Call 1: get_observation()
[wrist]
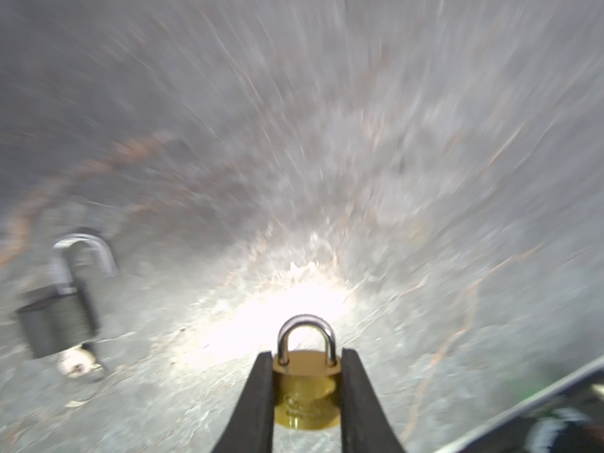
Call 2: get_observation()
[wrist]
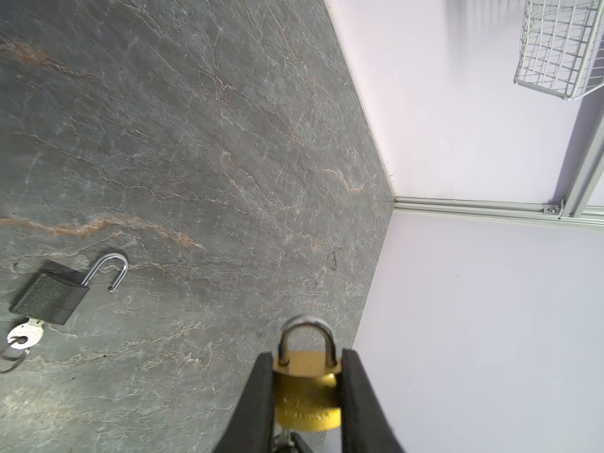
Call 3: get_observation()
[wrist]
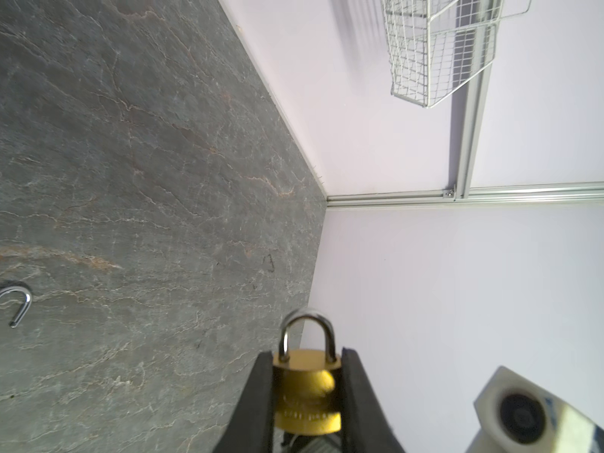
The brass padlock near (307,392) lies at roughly 7.5 centimetres from the camera.
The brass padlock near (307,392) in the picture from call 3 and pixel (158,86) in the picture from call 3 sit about 36.9 centimetres from each other.
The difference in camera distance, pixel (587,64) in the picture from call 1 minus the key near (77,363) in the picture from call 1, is 6.9 centimetres.
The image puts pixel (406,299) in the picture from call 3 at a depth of 67.0 centimetres.
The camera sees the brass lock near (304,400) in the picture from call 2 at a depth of 7.2 centimetres.
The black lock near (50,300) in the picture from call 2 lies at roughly 17.9 centimetres from the camera.
